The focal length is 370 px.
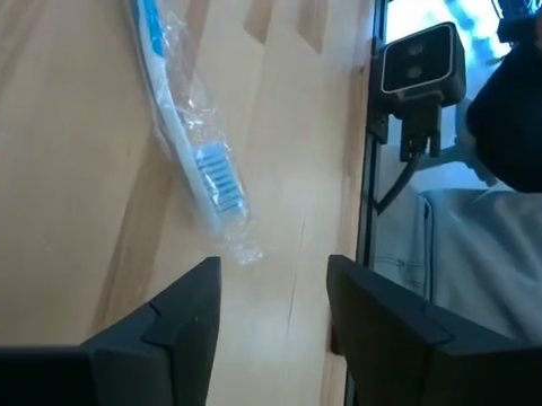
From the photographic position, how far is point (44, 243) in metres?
0.099

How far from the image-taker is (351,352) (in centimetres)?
9.0

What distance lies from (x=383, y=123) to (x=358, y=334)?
0.198 metres

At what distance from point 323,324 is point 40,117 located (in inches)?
6.04

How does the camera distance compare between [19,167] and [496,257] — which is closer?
[19,167]

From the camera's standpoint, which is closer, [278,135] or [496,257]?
[278,135]

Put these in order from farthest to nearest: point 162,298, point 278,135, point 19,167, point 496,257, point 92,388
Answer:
point 496,257
point 278,135
point 19,167
point 162,298
point 92,388

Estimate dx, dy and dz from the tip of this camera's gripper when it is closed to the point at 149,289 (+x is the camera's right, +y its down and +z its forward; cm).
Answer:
(-4.3, 0.9, 1.1)

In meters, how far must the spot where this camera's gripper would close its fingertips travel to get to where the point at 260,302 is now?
0.053

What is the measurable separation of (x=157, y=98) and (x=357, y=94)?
155 mm

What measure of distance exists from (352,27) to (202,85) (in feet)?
0.501

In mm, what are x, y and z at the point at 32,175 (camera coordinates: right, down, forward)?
(-68, -8, 98)

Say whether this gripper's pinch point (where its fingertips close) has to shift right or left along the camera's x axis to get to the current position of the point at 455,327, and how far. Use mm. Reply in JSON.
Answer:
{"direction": "right", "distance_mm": 30}

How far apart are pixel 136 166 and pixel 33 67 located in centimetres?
4.1

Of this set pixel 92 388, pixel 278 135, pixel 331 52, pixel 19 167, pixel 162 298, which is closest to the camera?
pixel 92 388

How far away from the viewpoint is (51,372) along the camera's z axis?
33mm

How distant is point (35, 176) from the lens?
99 millimetres

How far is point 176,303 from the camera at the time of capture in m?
0.072

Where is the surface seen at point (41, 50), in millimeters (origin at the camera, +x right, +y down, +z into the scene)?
(-69, -46, 105)

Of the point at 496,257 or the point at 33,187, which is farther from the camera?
the point at 496,257

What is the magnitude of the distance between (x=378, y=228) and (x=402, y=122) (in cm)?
7.2

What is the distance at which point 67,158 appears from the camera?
0.106m

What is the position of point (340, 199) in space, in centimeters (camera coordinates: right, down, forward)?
(3.9, -0.2, 21.4)

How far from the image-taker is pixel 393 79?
0.245 metres

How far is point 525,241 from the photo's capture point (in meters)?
0.618

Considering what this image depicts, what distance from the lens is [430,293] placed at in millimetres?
634

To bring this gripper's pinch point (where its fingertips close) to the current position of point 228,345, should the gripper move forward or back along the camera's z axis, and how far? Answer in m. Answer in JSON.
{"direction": "forward", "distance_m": 0.032}
